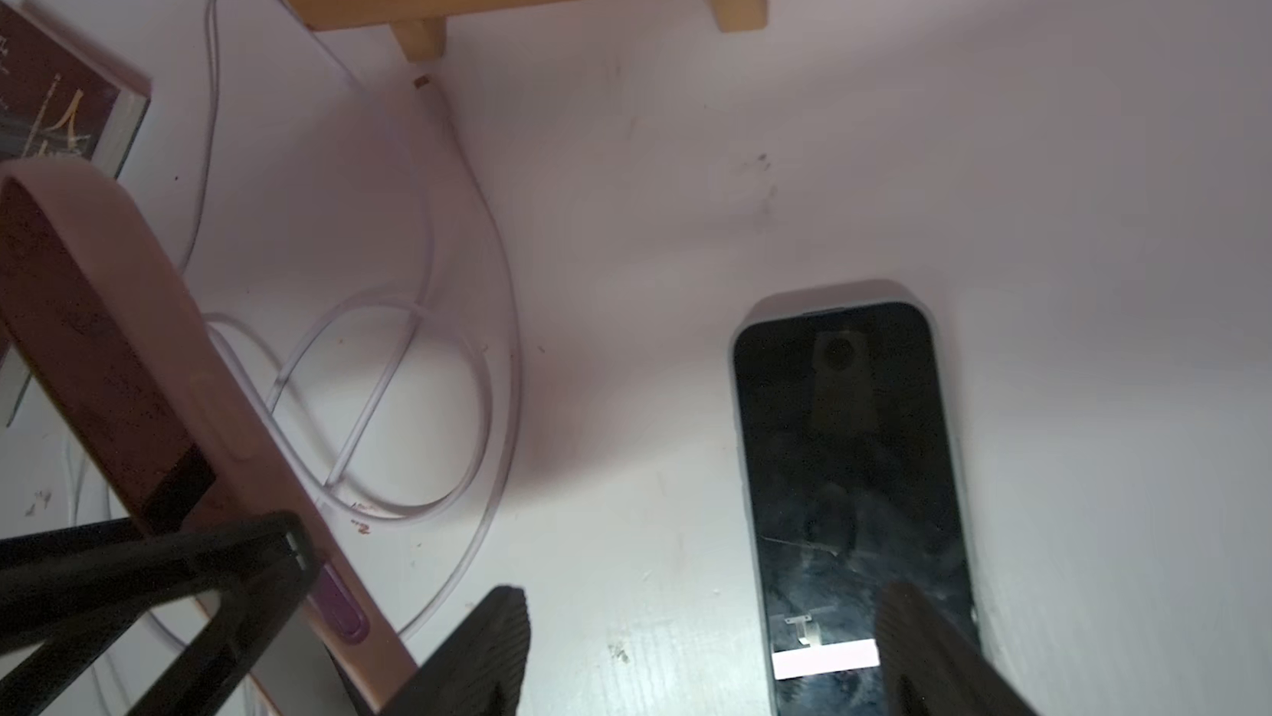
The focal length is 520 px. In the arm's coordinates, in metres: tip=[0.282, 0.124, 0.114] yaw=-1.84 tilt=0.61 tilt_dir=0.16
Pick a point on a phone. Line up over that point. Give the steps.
Phone: pixel (850, 466)
Spot straight below the gripper: (773, 497)
Error right in the image ≈ 0.027 m
Error up in the image ≈ 0.012 m
Image right, in the arm's axes = (cos(yaw), sin(yaw)) = (cos(-1.84), sin(-1.84)) = (-0.266, -0.964)
Image up, in the arm's axes = (-sin(yaw), cos(yaw)) = (0.964, -0.266)
Move = error right × image right + error up × image up = 0.027 × (-0.266, -0.964) + 0.012 × (0.964, -0.266) = (0.004, -0.029) m
Target = tip + move = (0.282, 0.124) + (0.004, -0.029) = (0.286, 0.095) m
Length of the move = √(0.004² + (-0.029)²) = 0.029 m
Lined up already (within 0.02 m)? 0.029 ≥ 0.02, so no
